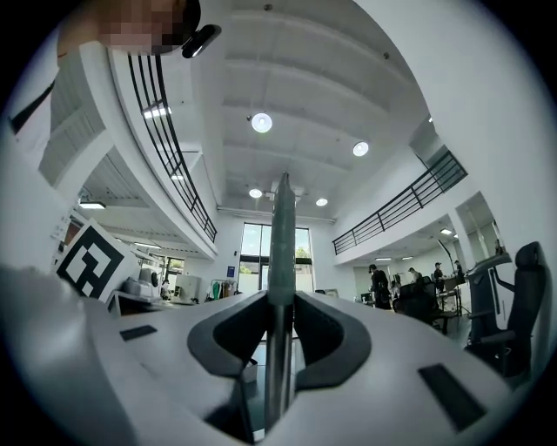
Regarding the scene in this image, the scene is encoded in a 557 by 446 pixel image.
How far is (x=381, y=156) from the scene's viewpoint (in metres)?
3.990

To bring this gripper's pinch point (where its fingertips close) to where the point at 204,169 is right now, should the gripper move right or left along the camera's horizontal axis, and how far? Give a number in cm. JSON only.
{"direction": "left", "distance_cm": 269.2}

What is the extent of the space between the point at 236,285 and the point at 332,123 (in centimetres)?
733.6

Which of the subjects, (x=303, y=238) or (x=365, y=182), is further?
(x=303, y=238)

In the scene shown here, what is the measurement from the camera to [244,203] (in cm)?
691.3

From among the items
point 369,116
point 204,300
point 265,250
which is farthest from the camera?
point 265,250

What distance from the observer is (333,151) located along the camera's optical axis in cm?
482.1

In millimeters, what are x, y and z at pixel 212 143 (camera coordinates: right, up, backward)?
(-2356, 2800, -3754)

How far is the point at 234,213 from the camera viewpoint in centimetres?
640.3

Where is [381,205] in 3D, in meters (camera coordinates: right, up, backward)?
(3.749, 0.747, -4.189)

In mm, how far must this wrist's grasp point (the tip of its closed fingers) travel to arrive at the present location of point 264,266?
6212

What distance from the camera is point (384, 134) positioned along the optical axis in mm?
3635

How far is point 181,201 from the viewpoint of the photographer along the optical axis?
228.6cm

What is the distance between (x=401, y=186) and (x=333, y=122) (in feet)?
10.717

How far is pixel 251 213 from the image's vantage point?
647.8 cm

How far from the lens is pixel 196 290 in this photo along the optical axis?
4291 millimetres

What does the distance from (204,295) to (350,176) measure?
8.475 m

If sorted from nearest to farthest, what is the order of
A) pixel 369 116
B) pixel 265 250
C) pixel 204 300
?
pixel 369 116 < pixel 204 300 < pixel 265 250

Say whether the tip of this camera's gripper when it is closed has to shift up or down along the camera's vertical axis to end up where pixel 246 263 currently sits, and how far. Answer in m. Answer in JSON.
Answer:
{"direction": "down", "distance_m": 1.733}

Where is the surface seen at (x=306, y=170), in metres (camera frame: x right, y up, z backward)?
(1.165, 2.536, -5.741)

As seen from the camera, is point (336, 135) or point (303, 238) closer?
point (336, 135)

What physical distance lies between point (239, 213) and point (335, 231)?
5.334 metres

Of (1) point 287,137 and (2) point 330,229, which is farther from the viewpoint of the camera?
(2) point 330,229

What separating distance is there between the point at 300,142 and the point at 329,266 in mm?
5984

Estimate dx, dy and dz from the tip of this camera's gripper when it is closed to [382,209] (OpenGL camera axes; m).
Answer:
(3.696, 0.623, -3.979)

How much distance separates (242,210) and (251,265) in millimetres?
2682

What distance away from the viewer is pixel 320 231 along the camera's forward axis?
7331 mm
